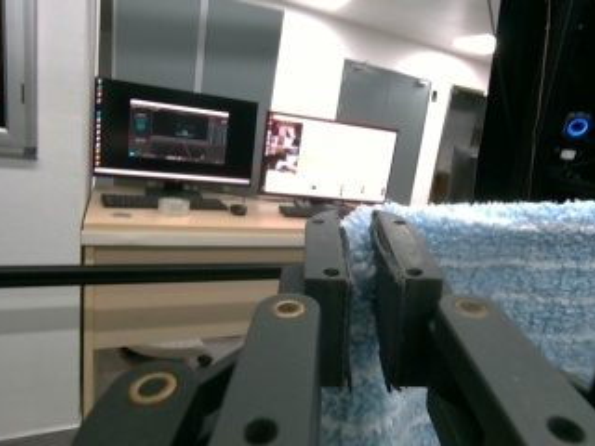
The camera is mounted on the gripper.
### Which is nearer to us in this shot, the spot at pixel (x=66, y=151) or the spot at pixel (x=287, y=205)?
spot at pixel (x=66, y=151)

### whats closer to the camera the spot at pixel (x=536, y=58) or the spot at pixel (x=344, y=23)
spot at pixel (x=536, y=58)

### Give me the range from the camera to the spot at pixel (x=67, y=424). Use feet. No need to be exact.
4

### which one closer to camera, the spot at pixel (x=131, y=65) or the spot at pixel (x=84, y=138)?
spot at pixel (x=84, y=138)

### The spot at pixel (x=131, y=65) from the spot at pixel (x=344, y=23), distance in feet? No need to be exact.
9

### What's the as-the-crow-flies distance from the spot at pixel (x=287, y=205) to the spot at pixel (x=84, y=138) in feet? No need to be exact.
3

